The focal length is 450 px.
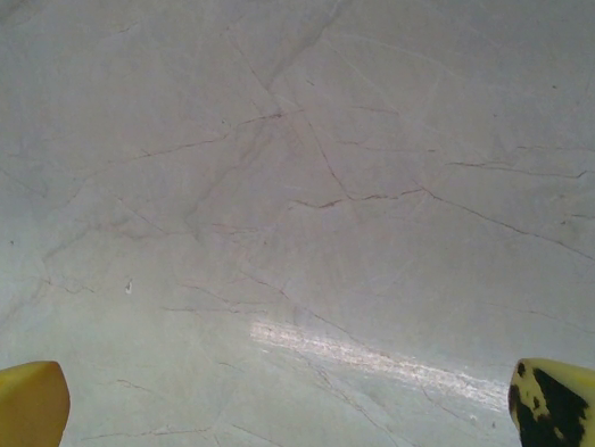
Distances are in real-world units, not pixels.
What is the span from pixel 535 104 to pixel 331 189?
9.5 cm

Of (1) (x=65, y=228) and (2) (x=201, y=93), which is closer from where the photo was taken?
(2) (x=201, y=93)

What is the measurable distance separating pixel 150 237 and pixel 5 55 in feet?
0.65

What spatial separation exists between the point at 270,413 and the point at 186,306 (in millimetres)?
81

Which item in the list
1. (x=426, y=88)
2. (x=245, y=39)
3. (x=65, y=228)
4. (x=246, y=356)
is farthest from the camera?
(x=65, y=228)

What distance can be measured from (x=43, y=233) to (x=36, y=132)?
7.7 cm

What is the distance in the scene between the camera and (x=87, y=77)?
29.5 cm

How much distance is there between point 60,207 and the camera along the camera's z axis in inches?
12.72

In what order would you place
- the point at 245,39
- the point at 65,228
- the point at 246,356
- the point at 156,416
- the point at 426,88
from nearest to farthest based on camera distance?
the point at 426,88 < the point at 245,39 < the point at 246,356 < the point at 156,416 < the point at 65,228

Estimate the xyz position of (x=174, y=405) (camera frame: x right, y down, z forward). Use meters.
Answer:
(-0.081, 0.120, 0.293)

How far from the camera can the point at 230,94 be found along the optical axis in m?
0.24

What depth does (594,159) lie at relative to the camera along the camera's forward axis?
0.570ft

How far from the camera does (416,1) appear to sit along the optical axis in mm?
195

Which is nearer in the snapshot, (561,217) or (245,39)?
(561,217)

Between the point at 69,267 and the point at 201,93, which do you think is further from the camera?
the point at 69,267

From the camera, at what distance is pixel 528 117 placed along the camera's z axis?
182mm

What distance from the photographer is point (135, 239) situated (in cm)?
29.1

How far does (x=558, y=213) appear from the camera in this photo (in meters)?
0.18

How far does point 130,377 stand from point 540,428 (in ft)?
0.94

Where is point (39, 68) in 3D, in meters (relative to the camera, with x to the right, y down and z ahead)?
(-0.190, -0.113, 0.316)

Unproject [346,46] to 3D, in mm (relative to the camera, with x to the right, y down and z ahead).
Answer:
(23, -85, 212)

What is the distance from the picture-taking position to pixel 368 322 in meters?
0.22

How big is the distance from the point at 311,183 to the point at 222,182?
0.06 meters
